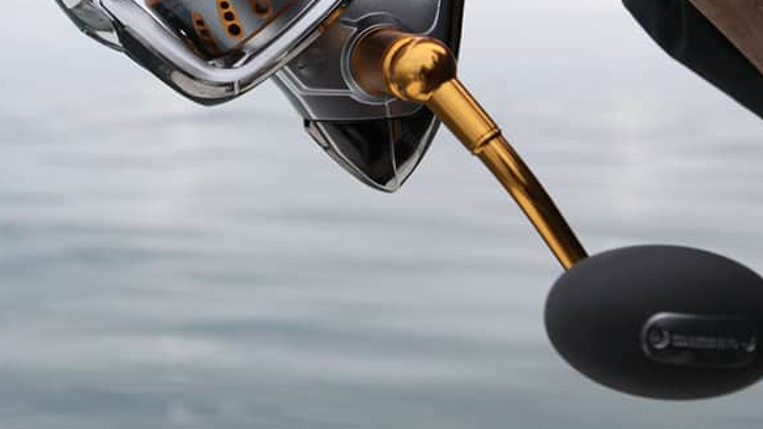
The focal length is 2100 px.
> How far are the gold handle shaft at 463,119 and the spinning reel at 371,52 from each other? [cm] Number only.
2.5
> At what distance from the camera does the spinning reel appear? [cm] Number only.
44.1
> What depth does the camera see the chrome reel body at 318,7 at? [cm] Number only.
43.9
